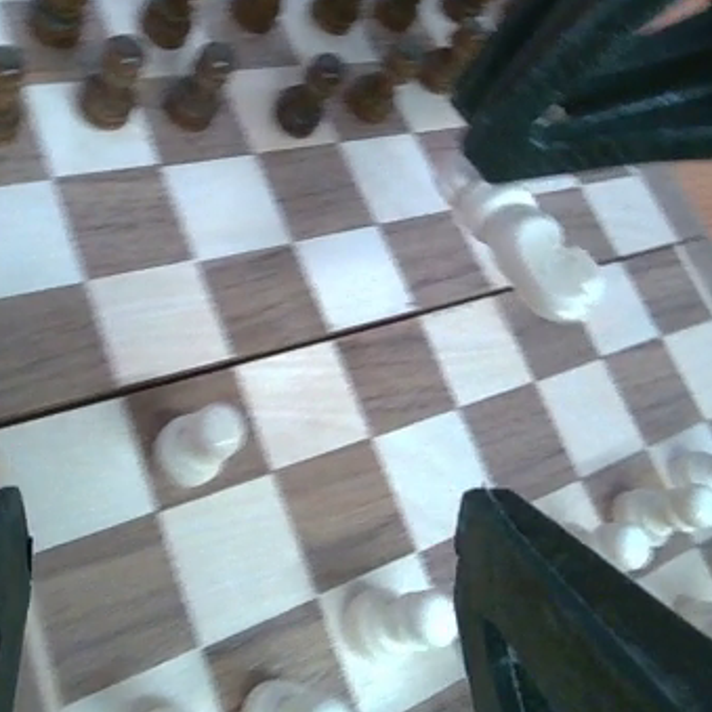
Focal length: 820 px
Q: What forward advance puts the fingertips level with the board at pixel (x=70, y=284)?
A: About 10.7 centimetres.
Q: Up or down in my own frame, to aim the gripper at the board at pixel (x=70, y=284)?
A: You'd move down.
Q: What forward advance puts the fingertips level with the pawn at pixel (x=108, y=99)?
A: About 14.3 centimetres.
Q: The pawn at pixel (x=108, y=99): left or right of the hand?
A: Easy: left.
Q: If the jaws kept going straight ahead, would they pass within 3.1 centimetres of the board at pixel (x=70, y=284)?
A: No
